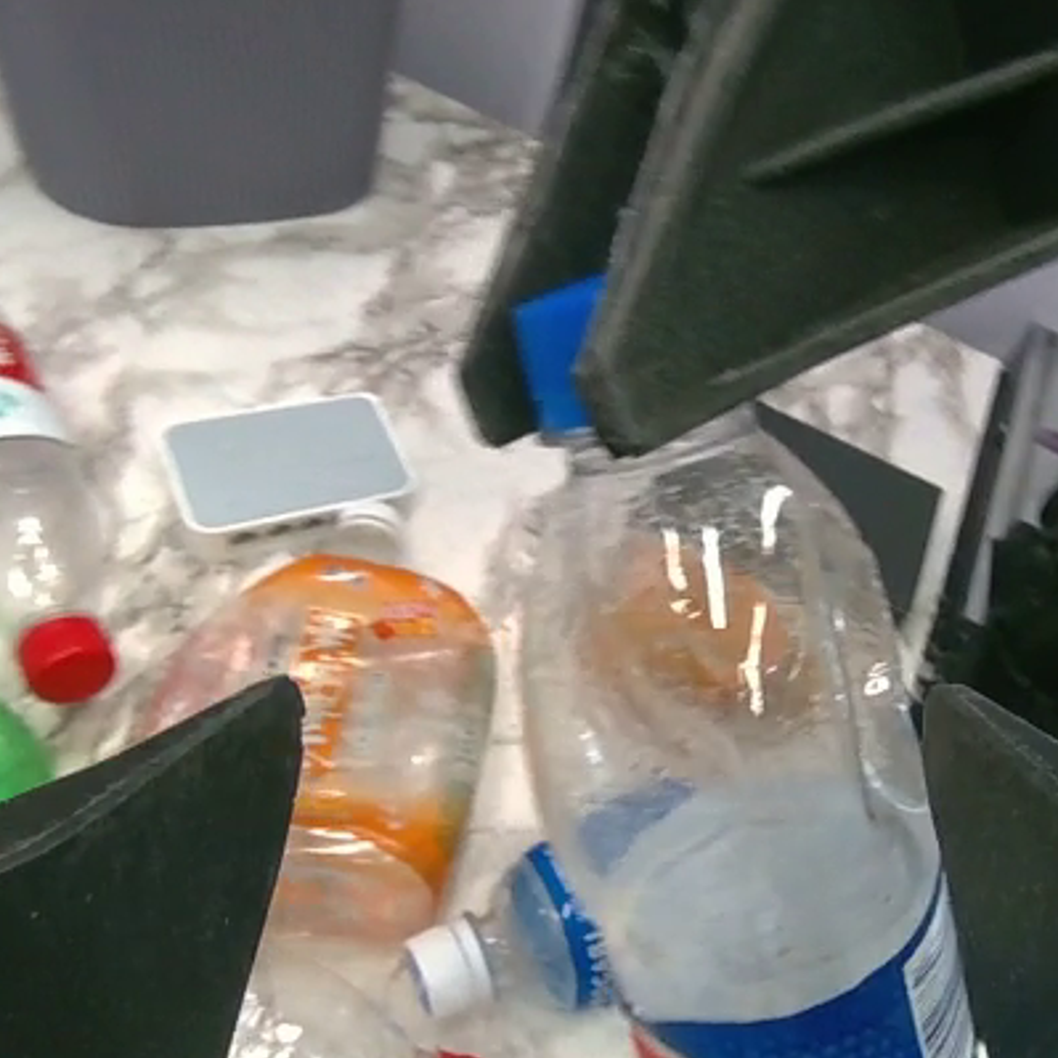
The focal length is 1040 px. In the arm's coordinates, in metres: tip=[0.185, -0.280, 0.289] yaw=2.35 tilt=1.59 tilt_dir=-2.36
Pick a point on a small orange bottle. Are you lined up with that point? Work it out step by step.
Small orange bottle: pixel (388, 656)
Where the gripper would land if lowered straight down: (611, 709)
Error right in the image ≈ -0.046 m
Error up in the image ≈ 0.161 m
Image right, in the arm's axes = (cos(yaw), sin(yaw)) = (cos(2.35), sin(2.35)) = (-0.703, 0.711)
Image up, in the arm's axes = (-sin(yaw), cos(yaw)) = (-0.711, -0.703)
Move = error right × image right + error up × image up = -0.046 × (-0.703, 0.711) + 0.161 × (-0.711, -0.703) = (-0.082, -0.146) m
New position = tip + move = (0.185, -0.280) + (-0.082, -0.146) = (0.103, -0.426) m
Length of the move = √((-0.082)² + (-0.146)²) = 0.167 m
Lined up (within 0.02 m)? 0.167 ≥ 0.02, so no
